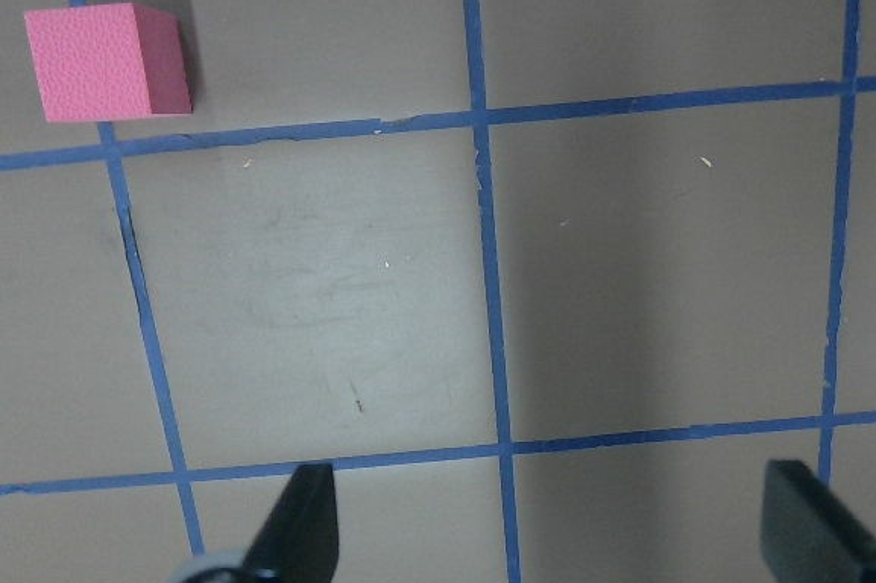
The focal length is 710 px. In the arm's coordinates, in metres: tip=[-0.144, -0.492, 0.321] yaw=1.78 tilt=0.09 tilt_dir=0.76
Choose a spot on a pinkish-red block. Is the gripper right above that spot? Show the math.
Pinkish-red block: pixel (107, 58)
Where the gripper would land: (503, 220)
Gap right in the image ≈ -0.217 m
Gap up in the image ≈ 0.106 m
Image right, in the arm's axes = (cos(yaw), sin(yaw)) = (cos(1.78), sin(1.78)) = (-0.208, 0.978)
Image up, in the arm's axes = (-sin(yaw), cos(yaw)) = (-0.978, -0.208)
Move = gap right × image right + gap up × image up = -0.217 × (-0.208, 0.978) + 0.106 × (-0.978, -0.208) = (-0.059, -0.234) m
Goal = tip + move = (-0.144, -0.492) + (-0.059, -0.234) = (-0.203, -0.726) m
Distance to move = √((-0.059)² + (-0.234)²) = 0.241 m
Lined up (within 0.02 m)? 0.241 ≥ 0.02, so no
